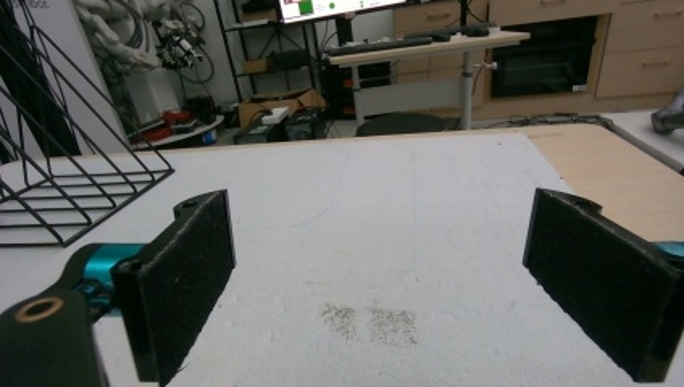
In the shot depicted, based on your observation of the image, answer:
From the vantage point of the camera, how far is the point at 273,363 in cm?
16.8

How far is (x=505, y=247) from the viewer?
22.4 cm

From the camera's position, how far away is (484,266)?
211 mm

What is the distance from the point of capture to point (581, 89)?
2.325 m

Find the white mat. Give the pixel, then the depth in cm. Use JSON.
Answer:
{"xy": [387, 210], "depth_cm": 28.4}

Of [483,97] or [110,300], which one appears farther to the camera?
[483,97]

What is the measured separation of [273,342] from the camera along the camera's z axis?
180 mm

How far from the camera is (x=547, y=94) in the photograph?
7.847 feet

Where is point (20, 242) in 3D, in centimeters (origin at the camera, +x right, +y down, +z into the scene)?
(-28.9, 4.5, 31.2)

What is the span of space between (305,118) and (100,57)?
1.675 m

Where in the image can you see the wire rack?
(55, 186)

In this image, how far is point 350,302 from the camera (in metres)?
0.199

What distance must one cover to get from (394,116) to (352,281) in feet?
3.954

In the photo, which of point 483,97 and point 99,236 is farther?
point 483,97

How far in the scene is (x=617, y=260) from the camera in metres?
0.069

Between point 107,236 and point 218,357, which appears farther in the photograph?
point 107,236

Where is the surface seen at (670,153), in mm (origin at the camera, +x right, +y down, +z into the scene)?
(1531, -181, 1624)

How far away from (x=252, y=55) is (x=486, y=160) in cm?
335.7

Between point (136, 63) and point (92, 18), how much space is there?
1.162 feet
